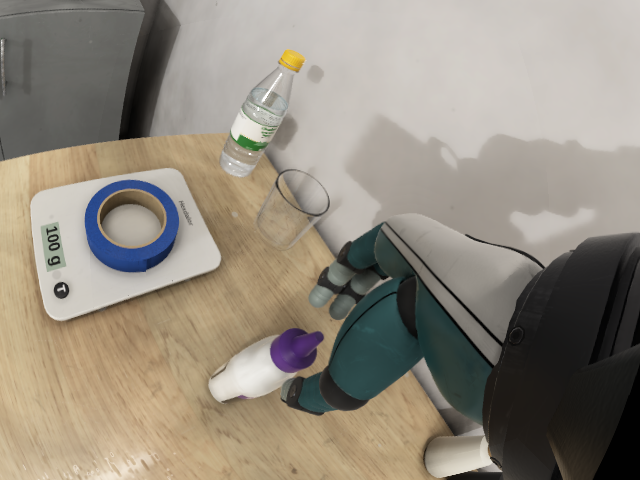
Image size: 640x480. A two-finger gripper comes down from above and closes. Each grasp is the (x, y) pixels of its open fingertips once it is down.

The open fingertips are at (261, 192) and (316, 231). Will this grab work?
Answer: Yes

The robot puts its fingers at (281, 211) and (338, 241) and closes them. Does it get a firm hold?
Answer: No

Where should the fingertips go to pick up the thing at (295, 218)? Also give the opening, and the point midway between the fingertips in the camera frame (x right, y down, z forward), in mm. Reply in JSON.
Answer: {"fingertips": [[267, 185], [319, 224]], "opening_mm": 90, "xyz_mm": [-36, -48, 399]}

